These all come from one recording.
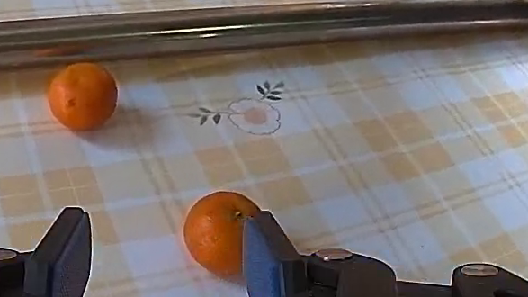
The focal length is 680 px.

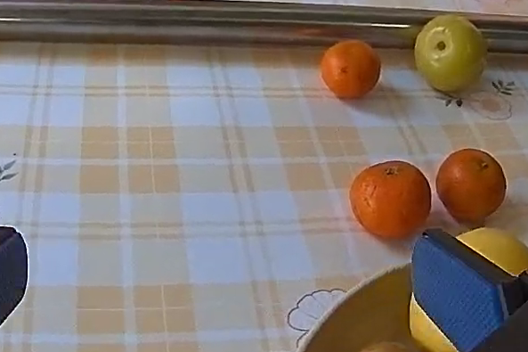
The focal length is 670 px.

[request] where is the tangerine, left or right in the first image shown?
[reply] Left
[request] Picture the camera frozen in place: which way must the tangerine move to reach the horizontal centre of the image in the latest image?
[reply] Left
